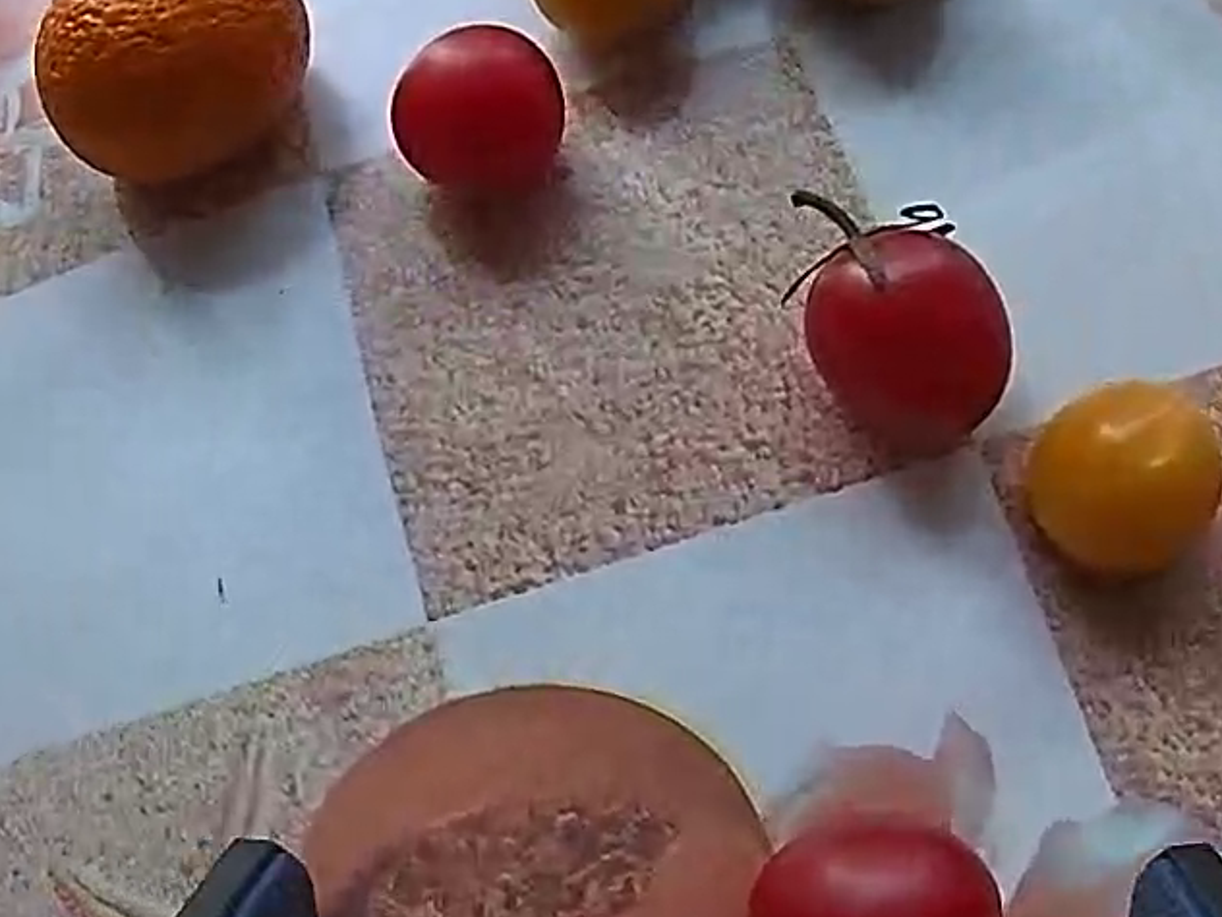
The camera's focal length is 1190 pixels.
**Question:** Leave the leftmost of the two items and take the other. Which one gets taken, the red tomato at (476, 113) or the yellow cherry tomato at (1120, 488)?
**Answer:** The yellow cherry tomato.

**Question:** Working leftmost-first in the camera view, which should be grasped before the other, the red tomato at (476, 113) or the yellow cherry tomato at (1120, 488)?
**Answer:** The red tomato.

